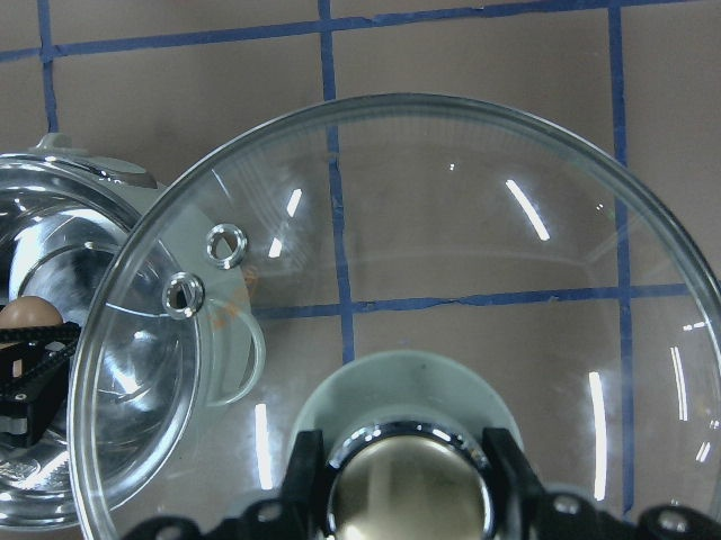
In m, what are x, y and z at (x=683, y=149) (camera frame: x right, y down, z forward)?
(0.263, -0.100, 0.429)

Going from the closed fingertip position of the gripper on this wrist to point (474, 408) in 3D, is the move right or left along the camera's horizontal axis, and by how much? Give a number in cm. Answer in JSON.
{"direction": "right", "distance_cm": 2.1}

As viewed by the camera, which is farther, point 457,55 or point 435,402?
point 457,55

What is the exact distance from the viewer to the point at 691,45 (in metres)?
0.422

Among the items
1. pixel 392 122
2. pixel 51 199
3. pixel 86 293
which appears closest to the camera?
pixel 392 122

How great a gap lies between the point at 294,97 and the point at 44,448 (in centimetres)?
32.5

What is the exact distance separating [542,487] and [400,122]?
14.1 cm

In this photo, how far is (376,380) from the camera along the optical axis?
15.6 centimetres

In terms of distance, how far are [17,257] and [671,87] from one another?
21.47 inches

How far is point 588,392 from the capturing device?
0.444 m

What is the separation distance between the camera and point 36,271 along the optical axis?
420 mm

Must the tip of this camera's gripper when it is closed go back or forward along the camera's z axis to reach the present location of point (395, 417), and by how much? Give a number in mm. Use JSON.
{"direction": "back", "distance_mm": 23}

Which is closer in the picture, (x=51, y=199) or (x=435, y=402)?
(x=435, y=402)

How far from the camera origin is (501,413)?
0.154 m

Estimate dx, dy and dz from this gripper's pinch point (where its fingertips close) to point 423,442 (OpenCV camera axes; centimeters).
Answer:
(0.3, -1.5, -3.0)

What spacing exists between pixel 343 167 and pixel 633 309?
0.270 meters

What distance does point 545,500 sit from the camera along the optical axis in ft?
0.364

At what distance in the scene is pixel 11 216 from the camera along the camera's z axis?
0.386 metres

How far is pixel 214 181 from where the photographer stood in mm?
213

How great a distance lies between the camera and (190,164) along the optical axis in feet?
1.475

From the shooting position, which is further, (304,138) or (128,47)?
(128,47)

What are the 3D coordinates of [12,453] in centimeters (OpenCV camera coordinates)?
(-24.2, 12.8, 36.0)

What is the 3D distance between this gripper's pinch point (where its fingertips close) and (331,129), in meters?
0.125

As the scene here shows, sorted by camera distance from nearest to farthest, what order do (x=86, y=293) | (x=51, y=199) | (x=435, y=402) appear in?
(x=435, y=402) < (x=51, y=199) < (x=86, y=293)

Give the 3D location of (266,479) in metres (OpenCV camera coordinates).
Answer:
(-0.071, 0.155, 0.387)

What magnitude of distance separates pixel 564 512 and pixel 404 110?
5.82 inches

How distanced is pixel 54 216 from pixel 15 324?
0.331 ft
